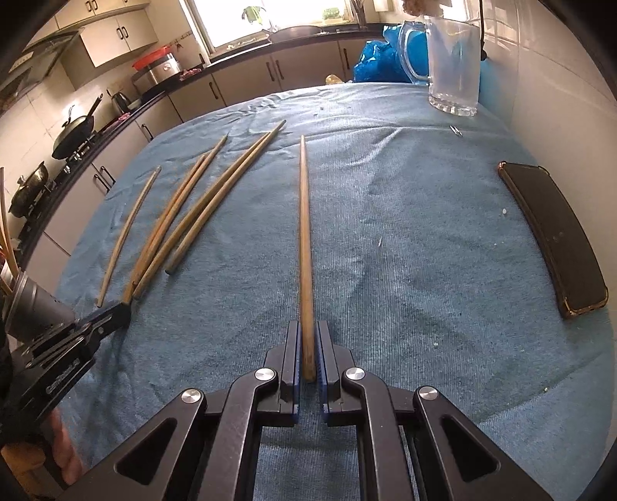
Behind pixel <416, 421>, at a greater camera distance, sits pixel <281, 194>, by 5 in.
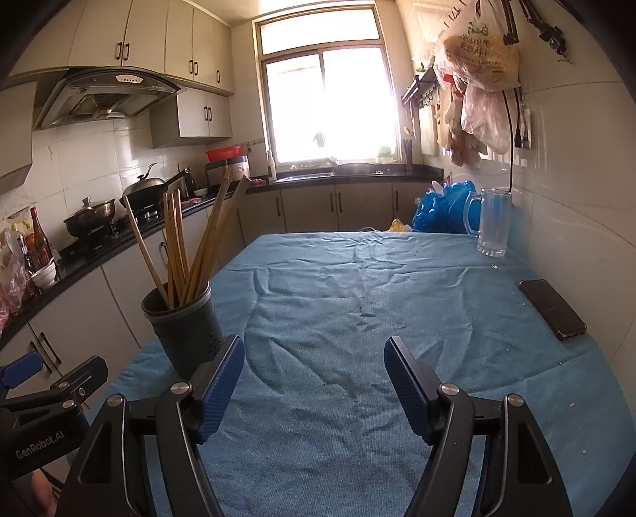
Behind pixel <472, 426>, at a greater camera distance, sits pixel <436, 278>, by 14 in.
